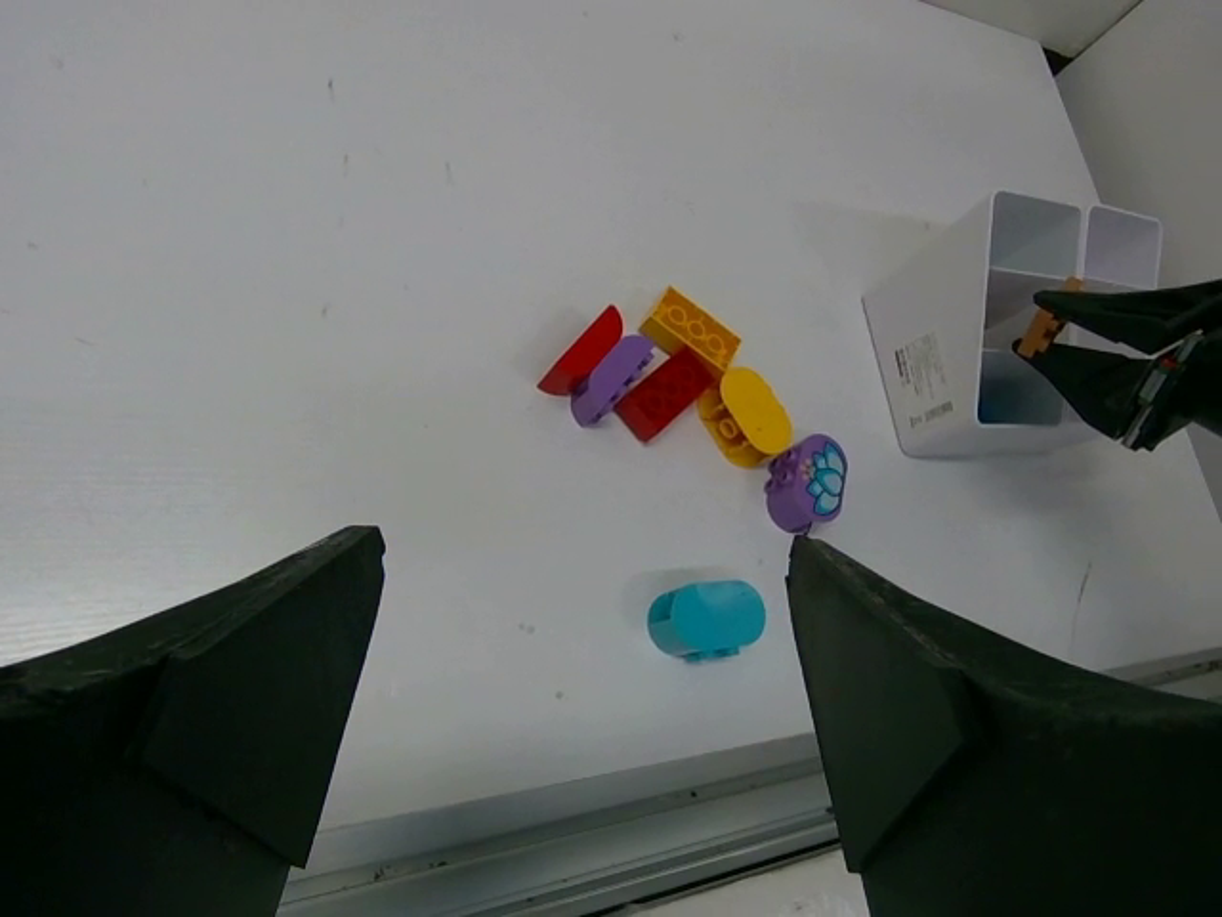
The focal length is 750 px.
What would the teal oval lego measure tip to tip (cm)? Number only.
6.8

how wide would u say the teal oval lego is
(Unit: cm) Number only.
4.3

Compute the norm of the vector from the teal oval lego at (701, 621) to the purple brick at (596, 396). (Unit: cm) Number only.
14.3

